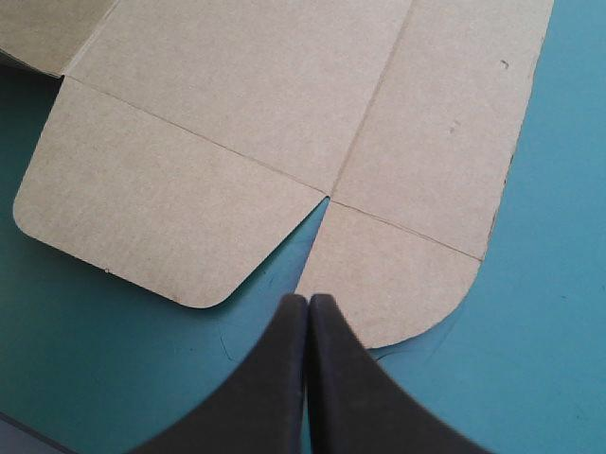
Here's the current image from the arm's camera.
sensor-to-pixel (25, 374) distance: 246 mm
pixel (66, 47) z-depth: 314 mm
range to pixel (576, 78): 333 mm
